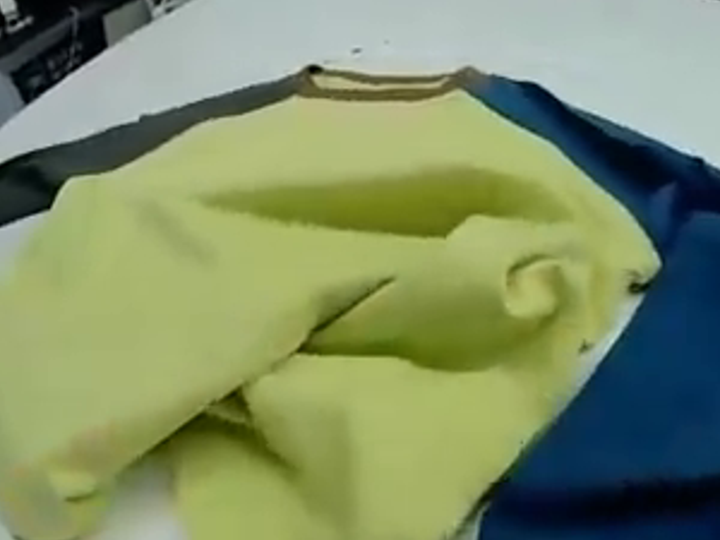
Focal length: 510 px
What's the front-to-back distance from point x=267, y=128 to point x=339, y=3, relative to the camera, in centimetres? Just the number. 30.1
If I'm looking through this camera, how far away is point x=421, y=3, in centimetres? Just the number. 55.9
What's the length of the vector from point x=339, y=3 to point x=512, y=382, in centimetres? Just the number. 61.3
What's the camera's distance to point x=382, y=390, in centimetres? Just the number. 14.8
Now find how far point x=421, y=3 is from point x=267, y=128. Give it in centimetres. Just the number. 36.8
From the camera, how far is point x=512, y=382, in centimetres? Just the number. 15.1
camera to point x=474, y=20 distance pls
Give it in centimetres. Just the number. 48.1
